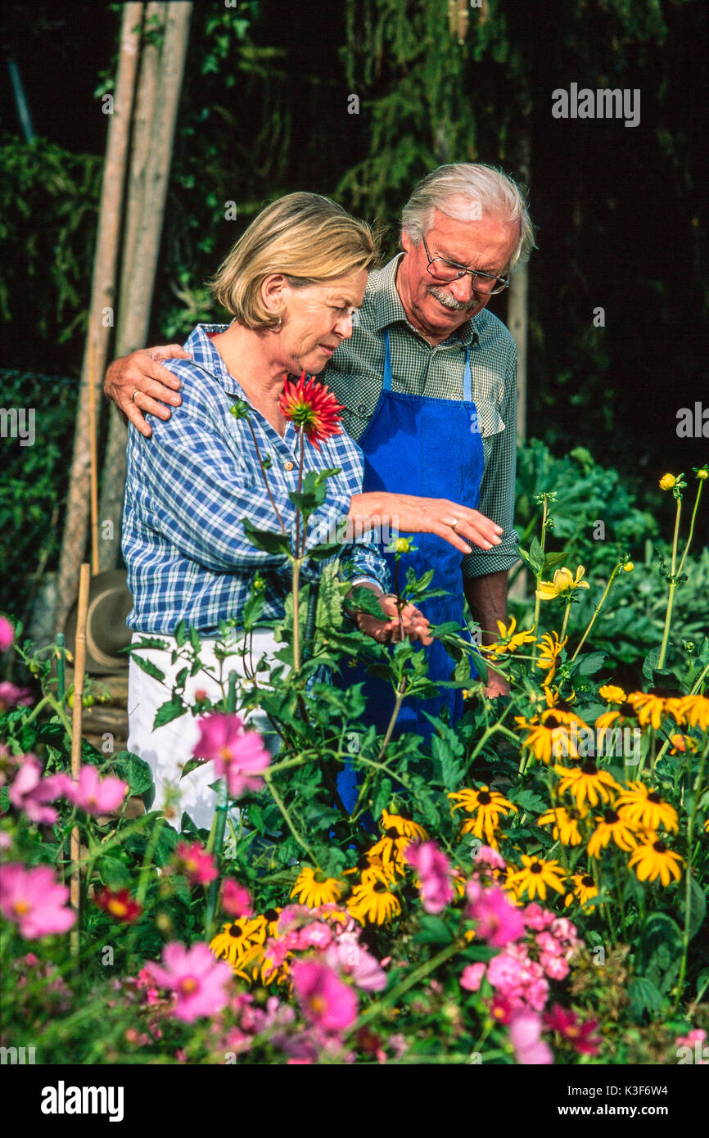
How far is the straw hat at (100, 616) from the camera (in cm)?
364.5
